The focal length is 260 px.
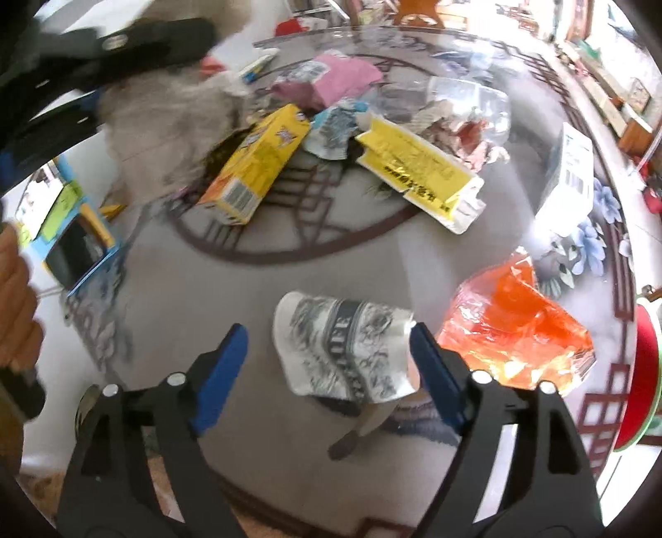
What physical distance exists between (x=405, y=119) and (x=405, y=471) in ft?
1.05

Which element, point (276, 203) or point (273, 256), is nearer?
point (273, 256)

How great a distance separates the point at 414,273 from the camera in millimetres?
185

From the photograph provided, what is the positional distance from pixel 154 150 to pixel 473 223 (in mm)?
218

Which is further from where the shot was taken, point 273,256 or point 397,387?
point 273,256

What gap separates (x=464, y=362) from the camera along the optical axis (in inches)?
3.07

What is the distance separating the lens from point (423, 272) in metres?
0.18

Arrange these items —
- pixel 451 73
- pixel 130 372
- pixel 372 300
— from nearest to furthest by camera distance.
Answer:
pixel 372 300 < pixel 130 372 < pixel 451 73

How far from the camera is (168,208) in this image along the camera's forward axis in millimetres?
291

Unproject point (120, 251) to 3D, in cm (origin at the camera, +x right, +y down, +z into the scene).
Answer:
(-31.6, -1.2, 29.0)

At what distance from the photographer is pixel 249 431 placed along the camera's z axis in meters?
0.16

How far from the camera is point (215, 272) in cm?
22.8

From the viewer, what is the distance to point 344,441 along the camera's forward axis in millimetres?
147

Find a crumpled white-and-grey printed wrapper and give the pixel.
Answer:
(343, 348)

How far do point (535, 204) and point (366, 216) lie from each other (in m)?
0.17

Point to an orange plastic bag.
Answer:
(512, 327)

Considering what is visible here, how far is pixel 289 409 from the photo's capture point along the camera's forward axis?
0.540 ft

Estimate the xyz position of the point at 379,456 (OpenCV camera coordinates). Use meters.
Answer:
(0.035, 0.138, 0.137)

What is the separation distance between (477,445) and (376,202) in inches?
7.85
